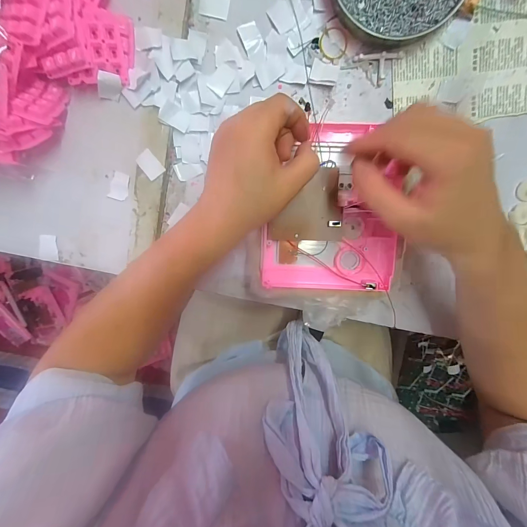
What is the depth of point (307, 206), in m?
0.27
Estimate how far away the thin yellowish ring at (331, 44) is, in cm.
28.6
